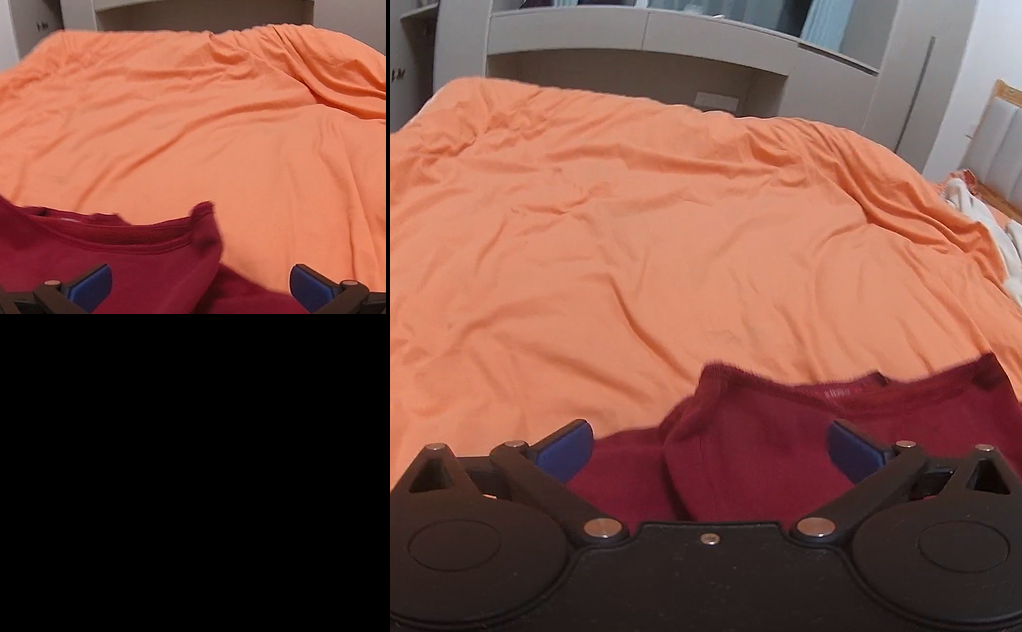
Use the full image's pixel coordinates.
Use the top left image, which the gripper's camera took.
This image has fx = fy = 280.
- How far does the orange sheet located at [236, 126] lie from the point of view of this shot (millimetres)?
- About 514 millimetres.
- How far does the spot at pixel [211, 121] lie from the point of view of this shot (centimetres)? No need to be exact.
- About 53 centimetres.
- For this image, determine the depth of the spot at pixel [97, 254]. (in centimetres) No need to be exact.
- About 26 centimetres.
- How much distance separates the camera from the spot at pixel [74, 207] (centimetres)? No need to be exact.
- About 36 centimetres.
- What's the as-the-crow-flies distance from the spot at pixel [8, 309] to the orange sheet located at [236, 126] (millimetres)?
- About 485 millimetres.
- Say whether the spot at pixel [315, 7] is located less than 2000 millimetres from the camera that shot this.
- Yes.
